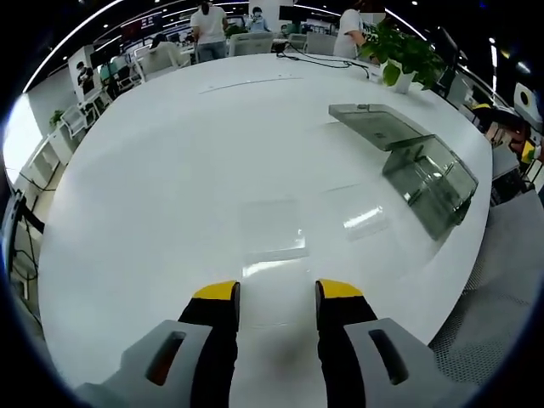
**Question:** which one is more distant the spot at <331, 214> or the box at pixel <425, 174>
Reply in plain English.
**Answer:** The box at pixel <425, 174> is further.

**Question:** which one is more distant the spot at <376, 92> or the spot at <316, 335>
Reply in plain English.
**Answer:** The spot at <376, 92> is further.

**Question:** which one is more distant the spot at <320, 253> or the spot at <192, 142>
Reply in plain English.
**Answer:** The spot at <192, 142> is further.

